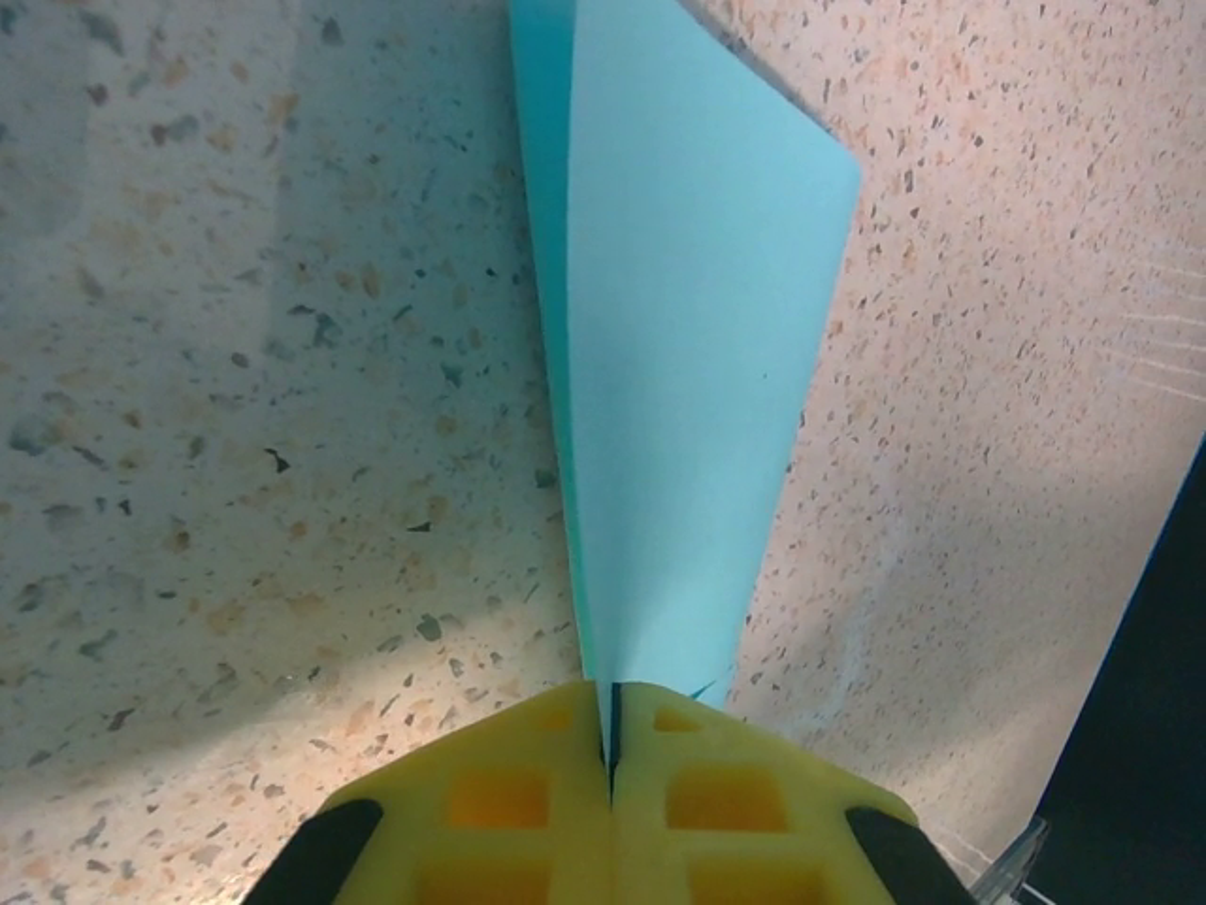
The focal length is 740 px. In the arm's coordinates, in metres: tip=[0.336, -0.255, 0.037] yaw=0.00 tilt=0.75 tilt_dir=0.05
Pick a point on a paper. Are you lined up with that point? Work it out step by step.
Paper: pixel (692, 202)
Spot straight below the gripper: (494, 624)
Error right in the image ≈ 0.036 m
Error up in the image ≈ 0.058 m
Image right, in the arm's axes = (cos(yaw), sin(yaw)) = (cos(0.00), sin(0.00)) = (1.000, 0.000)
Image up, in the arm's axes = (-sin(yaw), cos(yaw)) = (0.000, 1.000)
Move = error right × image right + error up × image up = 0.036 × (1.000, 0.000) + 0.058 × (0.000, 1.000) = (0.036, 0.058) m
Target = tip + move = (0.336, -0.255) + (0.036, 0.058) = (0.372, -0.197) m
Distance to move = √(0.036² + 0.058²) = 0.068 m
Lined up (within 0.02 m)? 0.068 ≥ 0.02, so no
